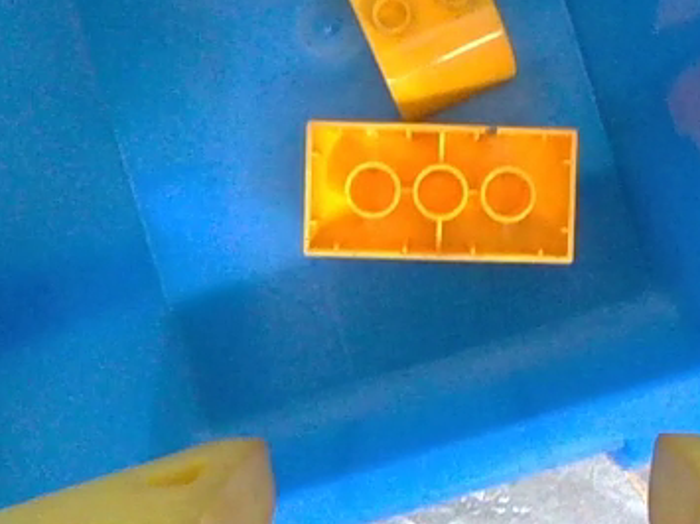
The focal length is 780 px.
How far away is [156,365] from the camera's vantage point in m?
0.20

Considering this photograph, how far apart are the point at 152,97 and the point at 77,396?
0.09 metres

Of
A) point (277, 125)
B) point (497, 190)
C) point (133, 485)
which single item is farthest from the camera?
point (277, 125)

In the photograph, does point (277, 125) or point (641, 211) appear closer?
point (641, 211)

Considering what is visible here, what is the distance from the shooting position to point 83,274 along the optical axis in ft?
0.58

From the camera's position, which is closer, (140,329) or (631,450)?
(631,450)

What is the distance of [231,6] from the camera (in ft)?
0.67

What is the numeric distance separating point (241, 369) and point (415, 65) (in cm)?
9.3

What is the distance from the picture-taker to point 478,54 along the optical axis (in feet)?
0.59

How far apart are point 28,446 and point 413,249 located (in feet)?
0.28

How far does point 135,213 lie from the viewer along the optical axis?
0.692 feet

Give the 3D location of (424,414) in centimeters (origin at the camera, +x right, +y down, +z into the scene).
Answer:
(1.7, 3.4, 17.9)

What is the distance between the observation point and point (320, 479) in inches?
6.53

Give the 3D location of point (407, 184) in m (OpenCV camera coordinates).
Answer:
(0.014, -0.018, 0.181)

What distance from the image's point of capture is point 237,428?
215 mm

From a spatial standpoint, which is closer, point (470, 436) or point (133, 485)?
point (133, 485)

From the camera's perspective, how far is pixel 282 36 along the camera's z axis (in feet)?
0.67

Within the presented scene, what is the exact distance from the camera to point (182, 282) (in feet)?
0.70

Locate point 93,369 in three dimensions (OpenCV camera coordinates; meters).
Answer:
(-0.053, 0.022, 0.171)

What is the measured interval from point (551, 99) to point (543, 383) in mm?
75

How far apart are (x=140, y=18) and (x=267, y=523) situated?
154 mm

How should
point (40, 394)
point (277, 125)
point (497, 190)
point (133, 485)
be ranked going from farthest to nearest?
point (277, 125) → point (497, 190) → point (40, 394) → point (133, 485)

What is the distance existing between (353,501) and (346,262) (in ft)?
0.22
